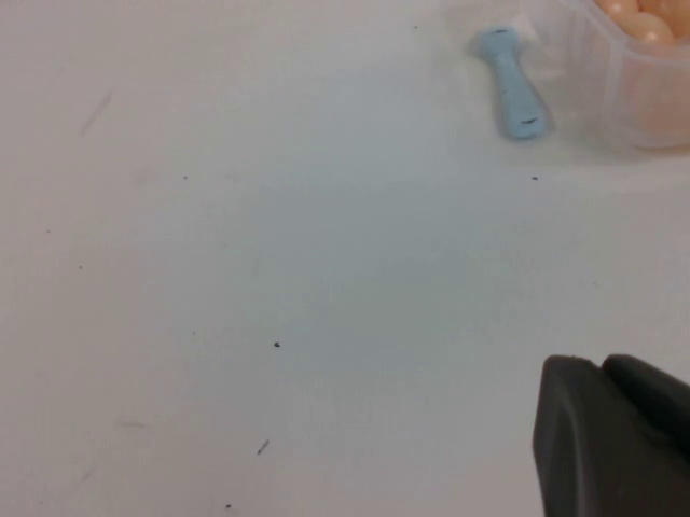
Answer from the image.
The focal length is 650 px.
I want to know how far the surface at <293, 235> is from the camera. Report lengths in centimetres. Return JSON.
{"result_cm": 34.4}
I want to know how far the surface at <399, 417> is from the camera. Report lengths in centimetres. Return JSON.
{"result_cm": 26.3}
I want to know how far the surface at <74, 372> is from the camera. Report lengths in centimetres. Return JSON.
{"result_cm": 30.7}
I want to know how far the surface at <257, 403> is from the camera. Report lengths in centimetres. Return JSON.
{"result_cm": 27.9}
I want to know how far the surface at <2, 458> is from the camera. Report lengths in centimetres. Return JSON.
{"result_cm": 28.1}
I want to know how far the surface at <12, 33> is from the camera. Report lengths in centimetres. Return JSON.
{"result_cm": 54.0}
